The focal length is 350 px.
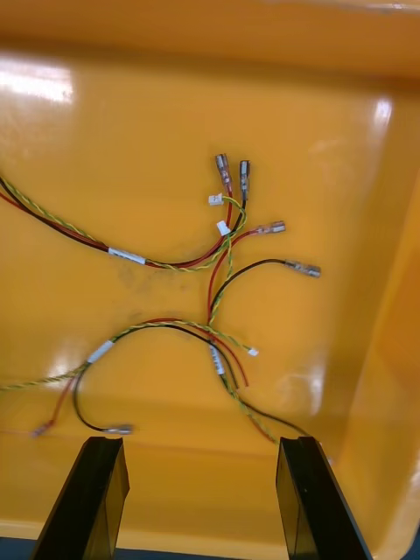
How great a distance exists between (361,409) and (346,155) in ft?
0.563

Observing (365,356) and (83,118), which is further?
(365,356)

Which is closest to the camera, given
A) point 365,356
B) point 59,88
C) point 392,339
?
point 59,88

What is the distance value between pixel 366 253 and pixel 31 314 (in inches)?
8.81

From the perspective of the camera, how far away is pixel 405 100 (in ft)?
0.617

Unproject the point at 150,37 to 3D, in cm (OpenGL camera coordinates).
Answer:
(-2.6, 12.0, -16.8)

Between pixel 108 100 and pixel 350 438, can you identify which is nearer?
pixel 108 100

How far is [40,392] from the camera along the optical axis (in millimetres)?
255

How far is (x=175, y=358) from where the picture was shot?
0.797 ft

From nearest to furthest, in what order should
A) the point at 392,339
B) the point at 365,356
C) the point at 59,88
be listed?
1. the point at 59,88
2. the point at 392,339
3. the point at 365,356

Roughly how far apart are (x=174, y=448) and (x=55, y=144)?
0.756 feet

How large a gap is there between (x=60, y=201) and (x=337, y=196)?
0.167m

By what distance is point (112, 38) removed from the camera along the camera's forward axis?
174mm

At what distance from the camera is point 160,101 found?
0.190m

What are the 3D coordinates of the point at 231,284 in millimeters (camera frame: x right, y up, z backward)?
(19, -3, -224)

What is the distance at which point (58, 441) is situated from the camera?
26.5 cm

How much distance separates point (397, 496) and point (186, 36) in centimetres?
27.3

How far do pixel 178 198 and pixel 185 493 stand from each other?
199mm

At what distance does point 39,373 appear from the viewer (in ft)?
0.817

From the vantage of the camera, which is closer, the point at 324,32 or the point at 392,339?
the point at 324,32

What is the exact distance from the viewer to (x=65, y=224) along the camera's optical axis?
0.701 feet

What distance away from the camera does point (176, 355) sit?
0.795 ft

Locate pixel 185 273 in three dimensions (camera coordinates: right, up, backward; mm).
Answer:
(-11, 4, -222)
